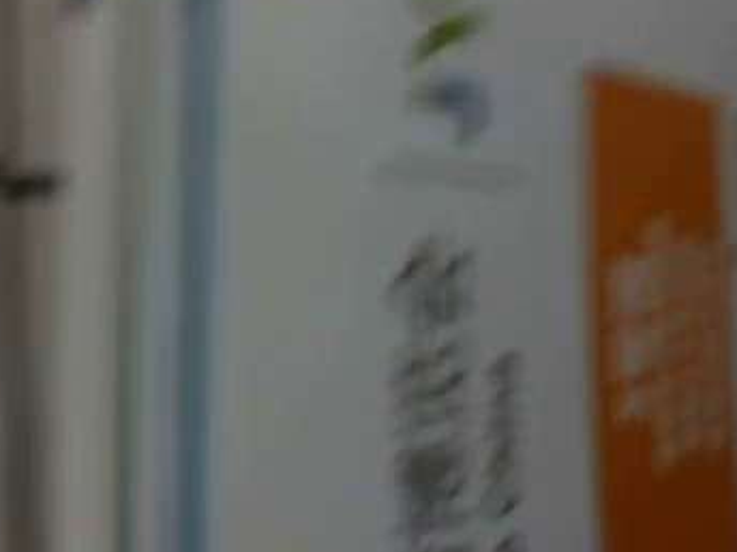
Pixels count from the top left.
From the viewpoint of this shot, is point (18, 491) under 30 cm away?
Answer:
Yes.
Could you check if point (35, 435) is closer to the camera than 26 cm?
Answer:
Yes.
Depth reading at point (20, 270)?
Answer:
Around 15.8 cm.
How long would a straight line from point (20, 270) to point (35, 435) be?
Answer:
Around 2.1 cm.
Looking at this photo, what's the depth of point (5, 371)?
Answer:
Around 15.4 cm.
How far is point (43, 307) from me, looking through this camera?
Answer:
Around 16.1 cm.
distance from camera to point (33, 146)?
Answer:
Around 16.3 cm.
